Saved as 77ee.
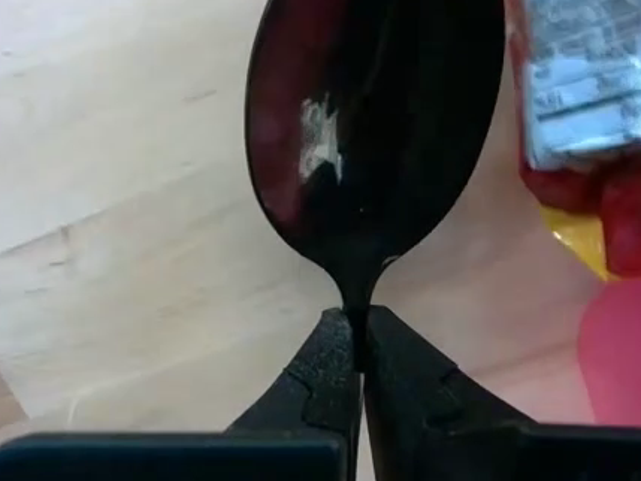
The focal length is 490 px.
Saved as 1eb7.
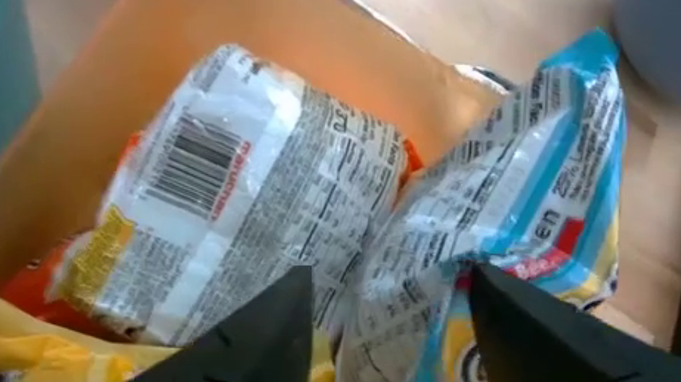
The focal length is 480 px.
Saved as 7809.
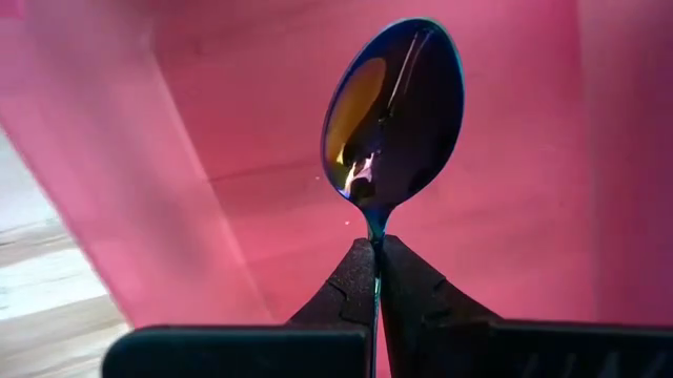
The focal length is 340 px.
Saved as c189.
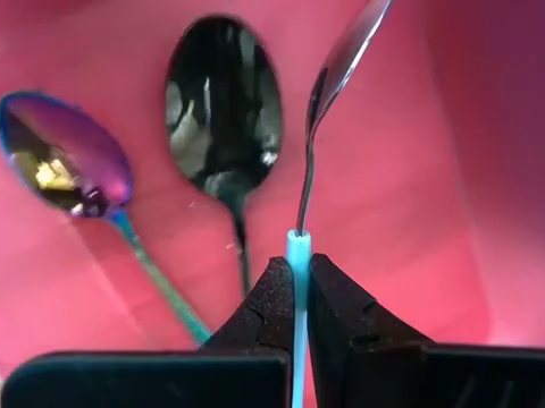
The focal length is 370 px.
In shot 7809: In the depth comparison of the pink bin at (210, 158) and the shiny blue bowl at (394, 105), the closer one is the shiny blue bowl.
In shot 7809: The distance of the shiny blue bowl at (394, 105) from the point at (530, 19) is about 0.082 m.
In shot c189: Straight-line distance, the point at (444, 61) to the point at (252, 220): 0.106 m.
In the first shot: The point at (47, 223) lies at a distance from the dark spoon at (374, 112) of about 0.082 m.
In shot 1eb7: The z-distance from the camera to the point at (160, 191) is 0.157 m.
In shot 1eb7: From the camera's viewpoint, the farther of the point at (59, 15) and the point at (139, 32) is the point at (59, 15).
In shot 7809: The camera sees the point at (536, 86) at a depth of 0.140 m.
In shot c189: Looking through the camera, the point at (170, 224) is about 0.151 m away.
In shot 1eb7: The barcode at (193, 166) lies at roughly 0.160 m from the camera.
